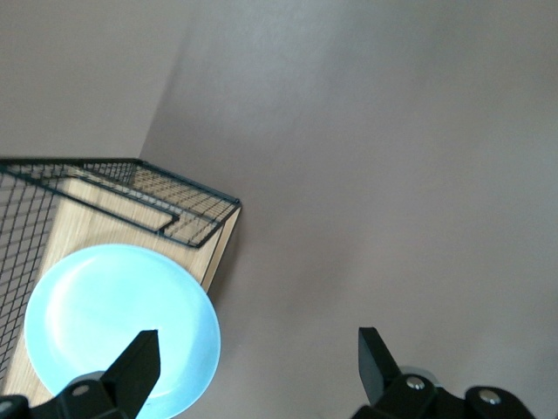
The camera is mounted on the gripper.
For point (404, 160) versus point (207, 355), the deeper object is point (404, 160).
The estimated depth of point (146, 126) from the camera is 18.1 inches.
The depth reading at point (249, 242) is 19.1 inches.
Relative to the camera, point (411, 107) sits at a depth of 17.8 inches.
